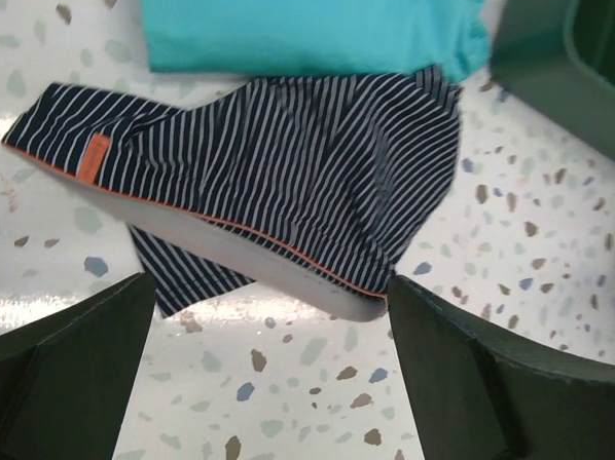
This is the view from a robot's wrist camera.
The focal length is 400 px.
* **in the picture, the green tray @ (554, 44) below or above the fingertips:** Above.
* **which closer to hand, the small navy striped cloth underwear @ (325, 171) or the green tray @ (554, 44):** The small navy striped cloth underwear.
